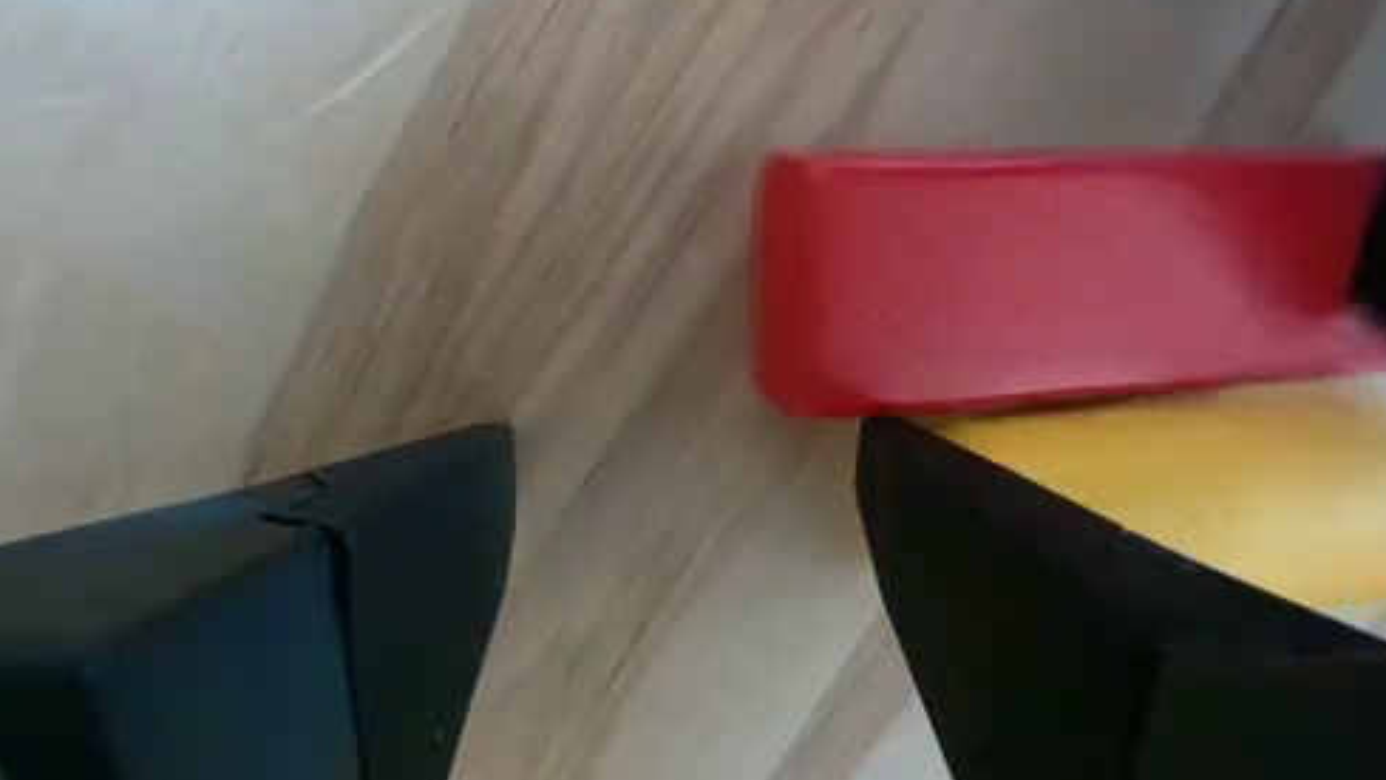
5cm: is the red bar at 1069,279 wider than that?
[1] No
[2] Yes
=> 1
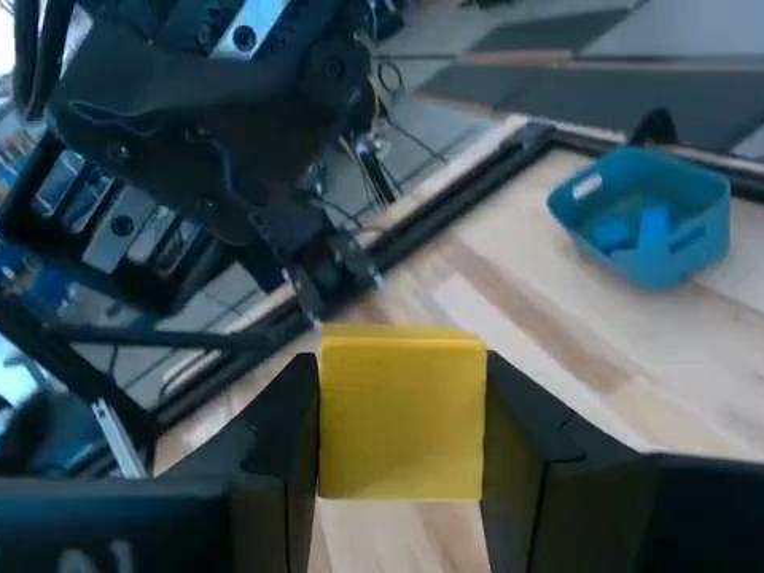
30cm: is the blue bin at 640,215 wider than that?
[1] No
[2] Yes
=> 1
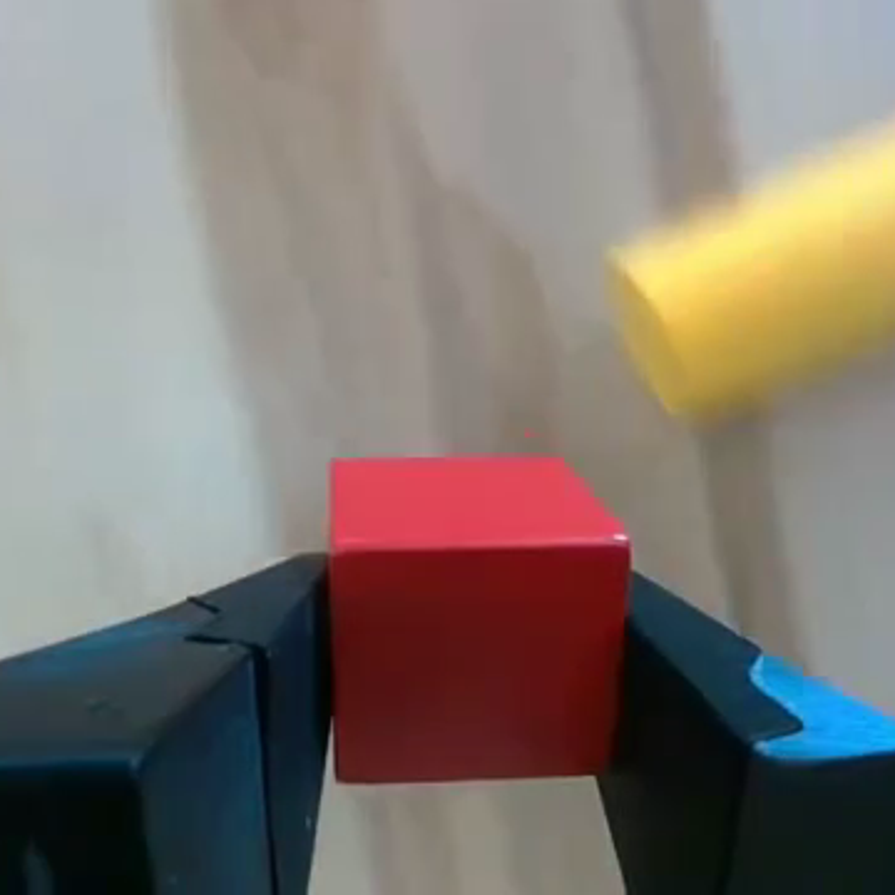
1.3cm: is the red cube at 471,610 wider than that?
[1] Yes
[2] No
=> 1
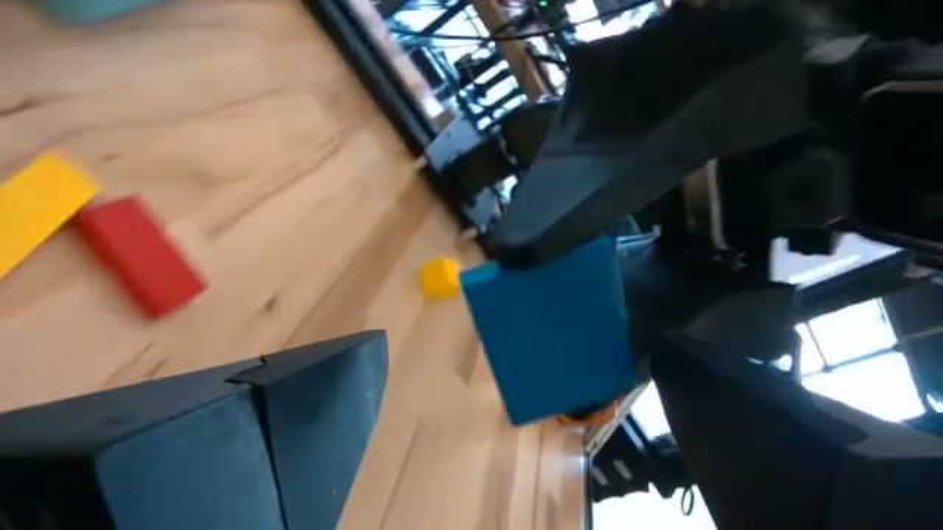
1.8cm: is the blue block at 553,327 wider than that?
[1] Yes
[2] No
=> 1
